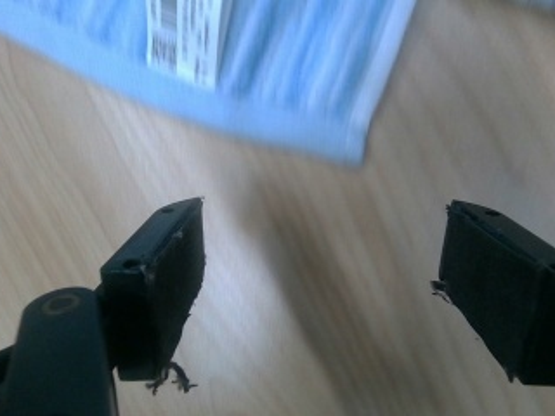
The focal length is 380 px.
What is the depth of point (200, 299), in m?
0.139
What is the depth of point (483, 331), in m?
0.083
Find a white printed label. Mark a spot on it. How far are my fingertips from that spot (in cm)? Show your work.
Where the fingertips would meet: at (315, 229), depth ≈ 11.2 cm
White printed label: at (188, 21), depth ≈ 13.2 cm
Forward = object depth − fingertip depth = 13.2 − 11.2 = 2.0 cm
Right of the fingertips ≈ -4.3 cm
Down from the fingertips ≈ -7.2 cm
Straight-line distance = √(forward² + right² + down²) = √(2.0² + (-4.3)² + (-7.2)²) = 8.6 cm
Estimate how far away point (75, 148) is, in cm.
13.8
